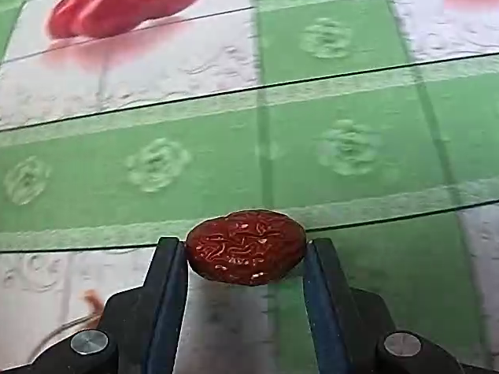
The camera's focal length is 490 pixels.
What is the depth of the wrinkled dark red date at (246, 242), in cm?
12.2
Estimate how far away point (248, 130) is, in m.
0.169
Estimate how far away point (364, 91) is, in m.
0.167
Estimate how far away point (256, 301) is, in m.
0.133
